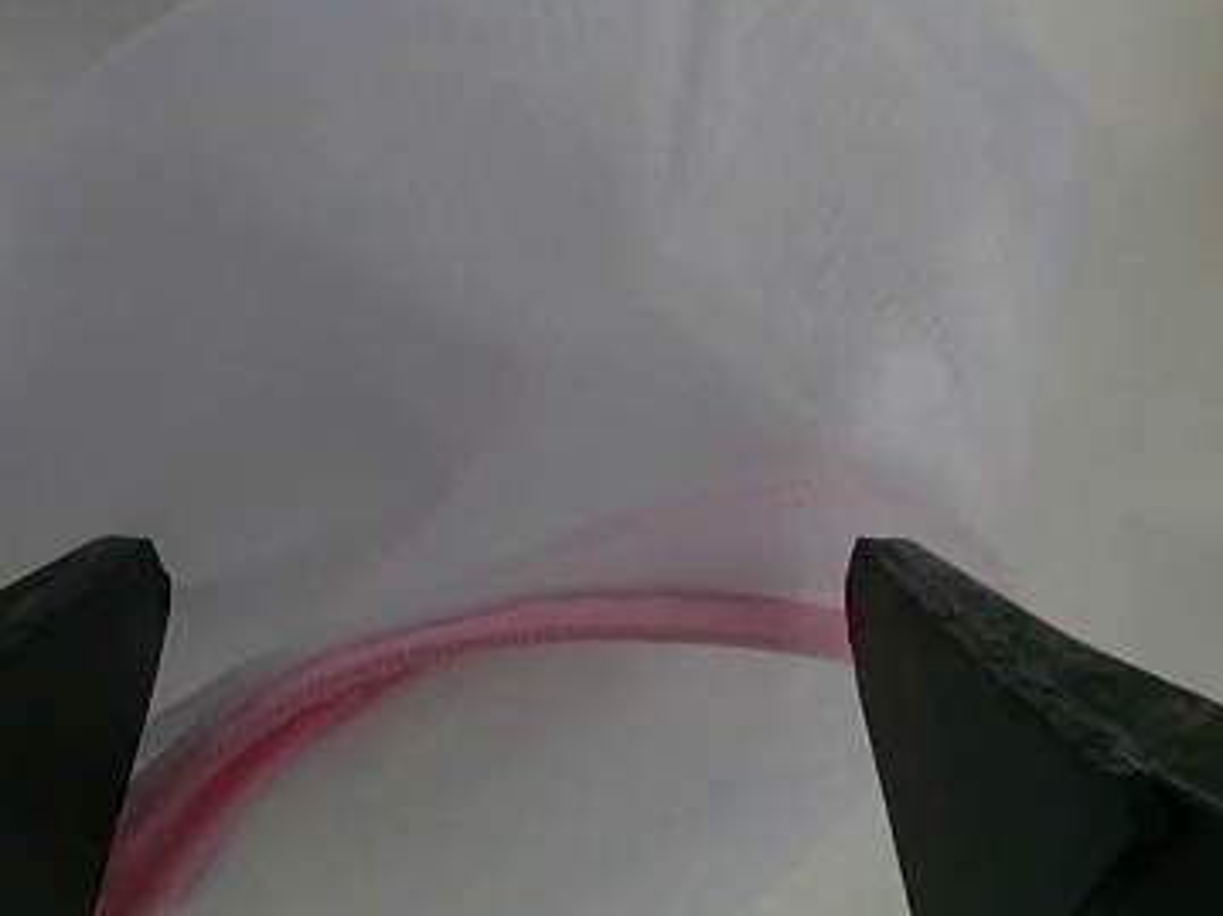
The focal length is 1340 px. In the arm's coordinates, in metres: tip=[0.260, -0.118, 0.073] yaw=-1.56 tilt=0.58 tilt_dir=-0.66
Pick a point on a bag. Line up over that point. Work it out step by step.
Bag: at (427, 287)
Where the gripper would land: (368, 373)
Gap right in the image ~ 0.010 m
Gap up in the image ~ 0.012 m
Image right, in the arm's axes = (cos(yaw), sin(yaw)) = (cos(-1.56), sin(-1.56)) = (0.011, -1.000)
Image up, in the arm's axes = (-sin(yaw), cos(yaw)) = (1.000, 0.011)
Move = gap right * image right + gap up * image up = 0.010 * (0.011, -1.000) + 0.012 * (1.000, 0.011) = (0.012, -0.010) m
New position = tip + move = (0.260, -0.118) + (0.012, -0.010) = (0.272, -0.128) m
Length of the move = sqrt(0.012**2 + (-0.010)**2) = 0.016 m
Lined up already (within 0.02 m)? 0.016 < 0.02, so yes
